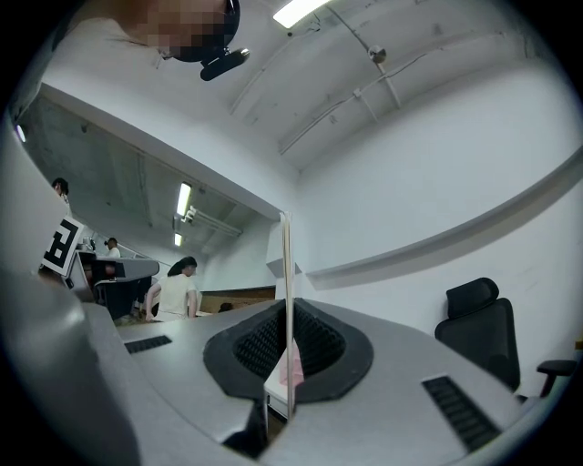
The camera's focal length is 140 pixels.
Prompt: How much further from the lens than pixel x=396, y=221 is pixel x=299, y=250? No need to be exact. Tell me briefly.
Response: From the viewpoint, pixel x=299, y=250 is farther than pixel x=396, y=221 by approximately 20 inches.

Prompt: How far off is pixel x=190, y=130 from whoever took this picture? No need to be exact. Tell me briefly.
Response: Pixel x=190, y=130 has a depth from the camera of 39 inches.

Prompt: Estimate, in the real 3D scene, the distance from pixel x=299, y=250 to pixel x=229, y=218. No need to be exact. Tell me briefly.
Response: Pixel x=299, y=250 and pixel x=229, y=218 are 105 inches apart.

